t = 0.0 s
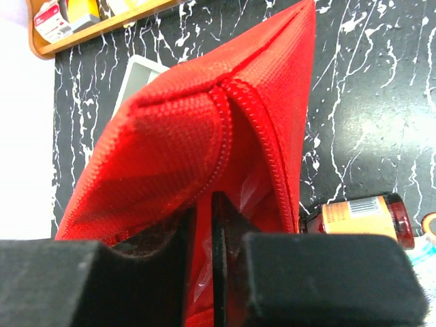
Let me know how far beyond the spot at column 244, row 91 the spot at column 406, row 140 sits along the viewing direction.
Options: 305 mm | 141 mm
141 mm
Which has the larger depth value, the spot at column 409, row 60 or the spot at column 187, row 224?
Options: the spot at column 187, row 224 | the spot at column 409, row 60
the spot at column 409, row 60
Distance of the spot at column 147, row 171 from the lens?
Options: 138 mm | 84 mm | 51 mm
84 mm
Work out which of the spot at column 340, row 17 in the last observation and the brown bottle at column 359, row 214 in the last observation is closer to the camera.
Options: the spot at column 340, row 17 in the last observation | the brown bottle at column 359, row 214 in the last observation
the brown bottle at column 359, row 214 in the last observation
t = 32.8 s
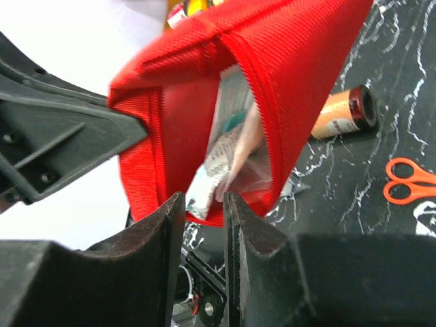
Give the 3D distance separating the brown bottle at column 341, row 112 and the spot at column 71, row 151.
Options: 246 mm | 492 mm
246 mm
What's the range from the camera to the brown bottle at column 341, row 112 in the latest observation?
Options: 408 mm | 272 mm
272 mm
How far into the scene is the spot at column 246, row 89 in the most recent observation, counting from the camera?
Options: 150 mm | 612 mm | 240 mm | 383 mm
150 mm
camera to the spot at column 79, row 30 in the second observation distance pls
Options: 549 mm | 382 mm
549 mm
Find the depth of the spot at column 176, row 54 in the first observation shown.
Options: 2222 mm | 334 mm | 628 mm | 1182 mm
334 mm
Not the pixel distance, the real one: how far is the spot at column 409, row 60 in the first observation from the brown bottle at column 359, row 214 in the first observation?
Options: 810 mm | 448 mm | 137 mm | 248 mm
137 mm
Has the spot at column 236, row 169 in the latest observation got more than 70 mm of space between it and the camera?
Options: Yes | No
Yes
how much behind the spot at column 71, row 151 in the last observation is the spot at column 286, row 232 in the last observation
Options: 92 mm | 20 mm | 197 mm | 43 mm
197 mm
